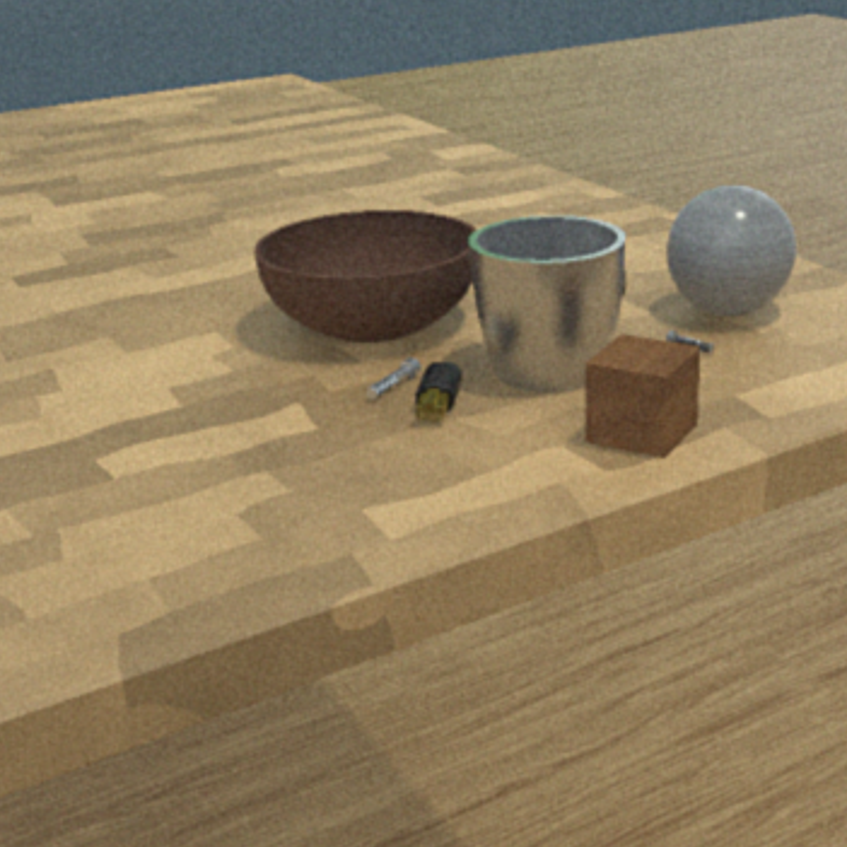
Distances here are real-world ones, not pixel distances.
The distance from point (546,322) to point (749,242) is 5.0 in.
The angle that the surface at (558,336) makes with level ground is 81°.
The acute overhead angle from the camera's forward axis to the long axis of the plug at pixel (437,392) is 10°.
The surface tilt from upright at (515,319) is 7°.
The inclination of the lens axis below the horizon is 25°.
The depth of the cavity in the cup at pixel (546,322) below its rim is 2.4 in.
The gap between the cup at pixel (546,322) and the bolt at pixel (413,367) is 1.3 in.
